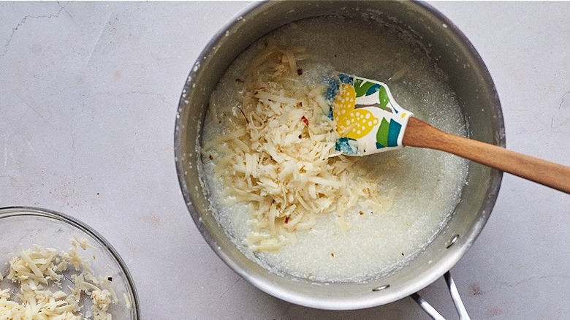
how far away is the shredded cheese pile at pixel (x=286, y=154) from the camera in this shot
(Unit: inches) 23.5 inches.
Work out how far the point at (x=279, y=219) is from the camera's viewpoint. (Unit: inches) 23.8 inches.
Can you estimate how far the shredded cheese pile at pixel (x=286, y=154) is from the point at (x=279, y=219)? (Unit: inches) 1.8 inches.
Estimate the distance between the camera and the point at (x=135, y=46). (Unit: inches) 25.0 inches.
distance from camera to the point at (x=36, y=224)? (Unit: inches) 25.3 inches.
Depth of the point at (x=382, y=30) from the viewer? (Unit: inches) 24.5 inches.
